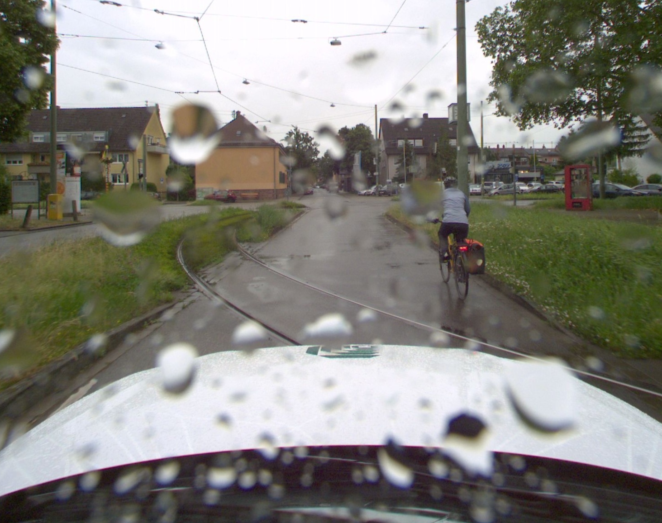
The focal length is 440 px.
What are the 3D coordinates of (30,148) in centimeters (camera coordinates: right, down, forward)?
(-3965, -1470, 5666)

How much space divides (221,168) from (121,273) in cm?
4947

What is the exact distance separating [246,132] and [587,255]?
53.0m

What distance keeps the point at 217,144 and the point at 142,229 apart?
4261cm

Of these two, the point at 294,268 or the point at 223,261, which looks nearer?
the point at 294,268

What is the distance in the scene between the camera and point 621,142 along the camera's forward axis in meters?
54.6

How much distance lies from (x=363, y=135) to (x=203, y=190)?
29.5 m

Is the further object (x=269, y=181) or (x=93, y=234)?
(x=269, y=181)

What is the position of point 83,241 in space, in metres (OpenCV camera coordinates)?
(-5.52, -0.48, 9.96)

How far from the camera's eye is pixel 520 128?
25603 mm

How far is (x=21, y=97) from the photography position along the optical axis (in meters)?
16.1

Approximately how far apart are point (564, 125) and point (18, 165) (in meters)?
64.5

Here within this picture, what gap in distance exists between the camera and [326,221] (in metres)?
18.6

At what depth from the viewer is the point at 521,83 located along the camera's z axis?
732 inches

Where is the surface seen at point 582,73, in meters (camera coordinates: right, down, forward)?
(11.51, -8.45, 18.74)

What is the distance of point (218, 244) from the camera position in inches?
449

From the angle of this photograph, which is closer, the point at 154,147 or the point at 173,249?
the point at 173,249

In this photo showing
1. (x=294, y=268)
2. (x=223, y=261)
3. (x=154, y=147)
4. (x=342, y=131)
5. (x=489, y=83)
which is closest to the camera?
(x=294, y=268)

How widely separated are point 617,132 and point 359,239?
57.6 metres

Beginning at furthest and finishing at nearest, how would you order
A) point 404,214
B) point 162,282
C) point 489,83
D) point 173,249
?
point 489,83
point 404,214
point 173,249
point 162,282

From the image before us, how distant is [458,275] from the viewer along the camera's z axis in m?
5.93

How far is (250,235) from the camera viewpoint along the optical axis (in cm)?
1285

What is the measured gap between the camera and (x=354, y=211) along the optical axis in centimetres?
2725
